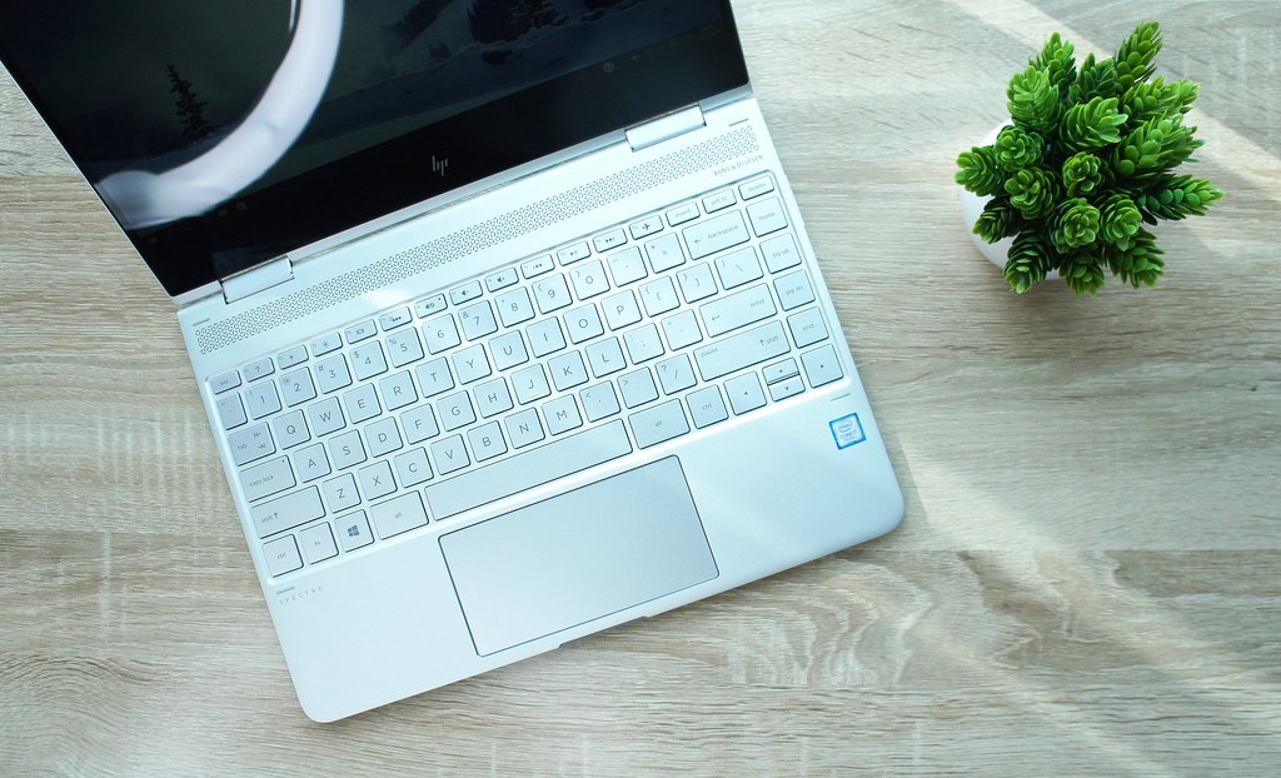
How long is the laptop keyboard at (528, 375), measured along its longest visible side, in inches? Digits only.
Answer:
11.4
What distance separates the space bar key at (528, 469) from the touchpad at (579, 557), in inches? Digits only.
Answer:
1.9
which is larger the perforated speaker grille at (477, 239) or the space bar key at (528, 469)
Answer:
perforated speaker grille
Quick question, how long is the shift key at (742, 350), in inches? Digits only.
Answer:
1.7
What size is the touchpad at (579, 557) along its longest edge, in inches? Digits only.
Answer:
4.8
